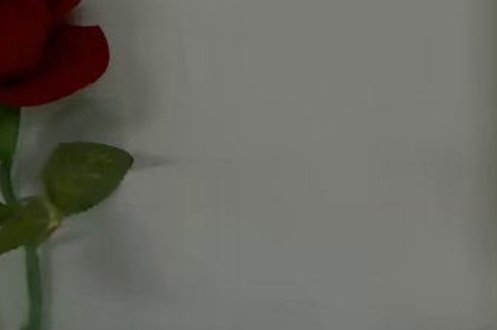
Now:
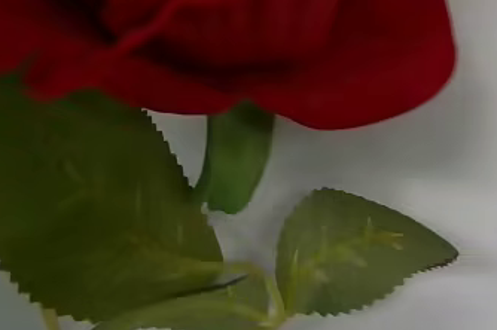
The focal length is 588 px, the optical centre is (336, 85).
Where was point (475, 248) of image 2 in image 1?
[161, 161]
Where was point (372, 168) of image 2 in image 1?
[98, 128]
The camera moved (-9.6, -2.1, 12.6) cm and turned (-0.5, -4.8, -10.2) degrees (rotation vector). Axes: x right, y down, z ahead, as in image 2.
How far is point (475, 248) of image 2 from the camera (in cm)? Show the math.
In image 1: (161, 161)
Lens distortion: small
Corrected for the turn = (161, 161) rotated by (0.5, 4.8, 10.2) degrees = (203, 127)
Shift in x = 203 - 475 = -272 px
Pixels from centre = 203 - 336 = -133 px
Depth = (focal length * move right - pixels from centre * move ahead) / shift = (588 * (-9.6) - (-133) * 12.6) / (-272) = (-5644.8 - (-1675.8)) / (-272) = -3969 / (-272) = 14.6 cm
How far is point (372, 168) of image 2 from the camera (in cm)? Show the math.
In image 1: (98, 128)
Lens distortion: small
Corrected for the turn = (98, 128) rotated by (0.5, 4.8, 10.2) degrees = (150, 84)
Shift in x = 150 - 372 = -222 px
Pixels from centre = 150 - 336 = -186 px
Depth = (focal length * move right - pixels from centre * move ahead) / shift = (588 * (-9.6) - (-186) * 12.6) / (-222) = (-5644.8 - (-2343.6)) / (-222) = -3301.2 / (-222) = 14.9 cm
